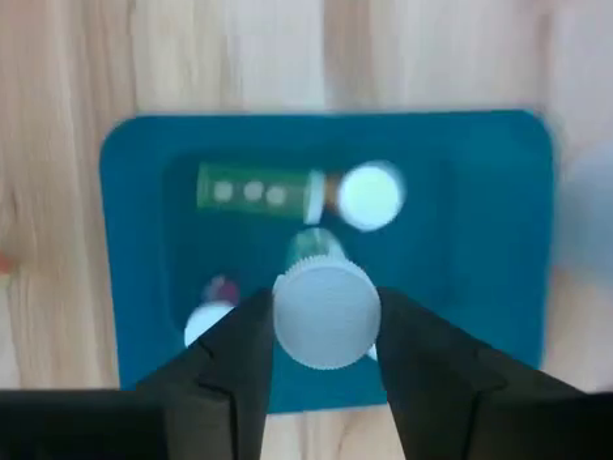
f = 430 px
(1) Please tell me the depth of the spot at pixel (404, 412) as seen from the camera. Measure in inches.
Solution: Approx. 3.4in.
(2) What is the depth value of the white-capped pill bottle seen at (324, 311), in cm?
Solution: Approx. 10.0cm.
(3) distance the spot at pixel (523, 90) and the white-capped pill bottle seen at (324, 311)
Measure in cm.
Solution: Approx. 21.6cm.
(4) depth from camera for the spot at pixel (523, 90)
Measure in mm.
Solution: Approx. 250mm.
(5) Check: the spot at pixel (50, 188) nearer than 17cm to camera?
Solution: No.
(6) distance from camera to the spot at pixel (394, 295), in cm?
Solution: Approx. 10.2cm.
